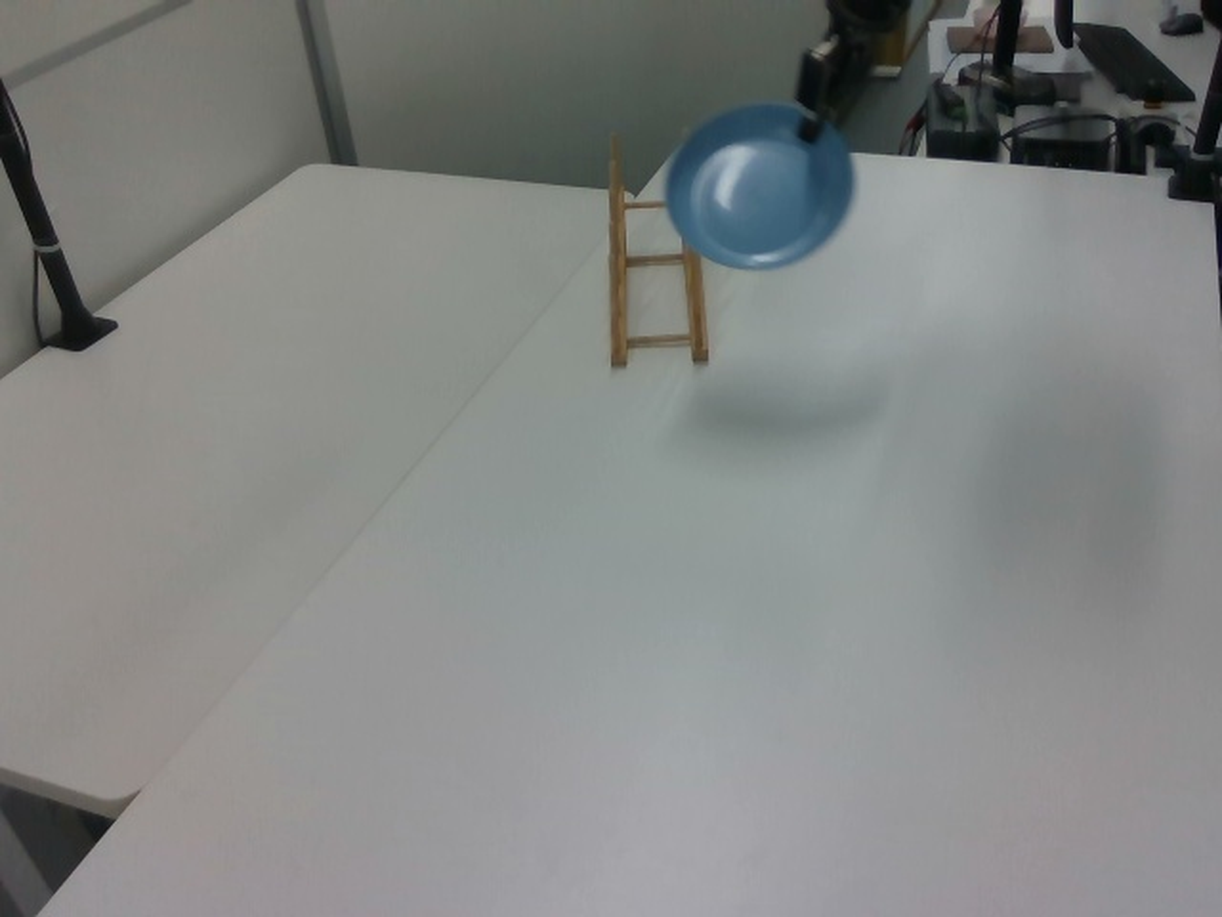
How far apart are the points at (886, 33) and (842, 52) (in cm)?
4.5
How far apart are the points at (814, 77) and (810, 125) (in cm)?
7.1
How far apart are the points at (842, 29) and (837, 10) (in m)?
0.019
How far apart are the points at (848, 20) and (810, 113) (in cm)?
10.6
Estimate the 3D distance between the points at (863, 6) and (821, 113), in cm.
12.1
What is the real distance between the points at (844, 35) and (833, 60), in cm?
2.6
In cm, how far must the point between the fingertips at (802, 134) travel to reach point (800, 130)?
1.8
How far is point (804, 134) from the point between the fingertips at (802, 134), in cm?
1.8
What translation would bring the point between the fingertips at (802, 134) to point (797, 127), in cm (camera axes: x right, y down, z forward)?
-0.9, -0.4, -1.6
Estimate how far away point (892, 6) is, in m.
1.133
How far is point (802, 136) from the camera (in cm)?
123.8
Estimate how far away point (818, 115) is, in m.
1.220
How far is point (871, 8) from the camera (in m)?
1.129
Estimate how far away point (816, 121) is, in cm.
122.3
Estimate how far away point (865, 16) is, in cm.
113.4
